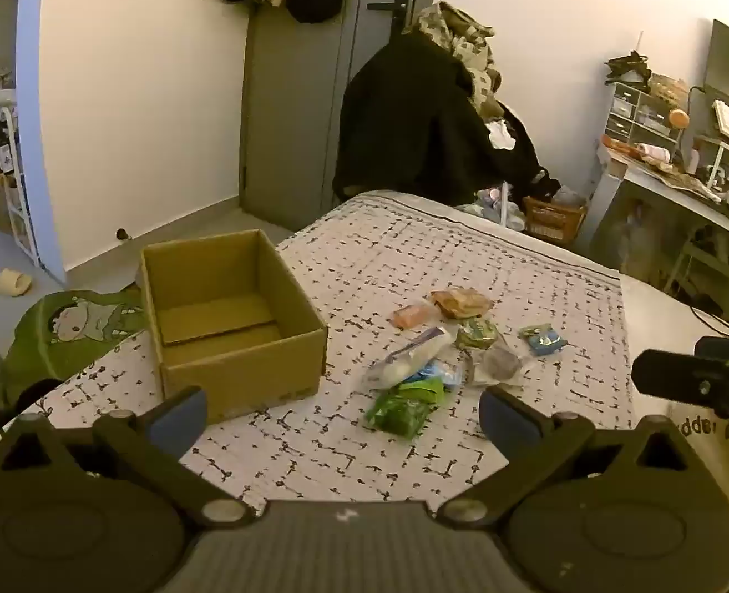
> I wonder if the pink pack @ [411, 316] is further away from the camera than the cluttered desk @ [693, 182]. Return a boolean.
false
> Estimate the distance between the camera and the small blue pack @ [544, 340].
about 20.1 in
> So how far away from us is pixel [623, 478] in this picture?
about 2.5 in
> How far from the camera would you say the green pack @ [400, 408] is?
about 15.5 in
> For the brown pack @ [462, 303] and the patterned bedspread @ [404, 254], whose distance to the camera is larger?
the patterned bedspread
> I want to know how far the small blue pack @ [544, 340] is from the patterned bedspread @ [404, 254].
about 11.5 in
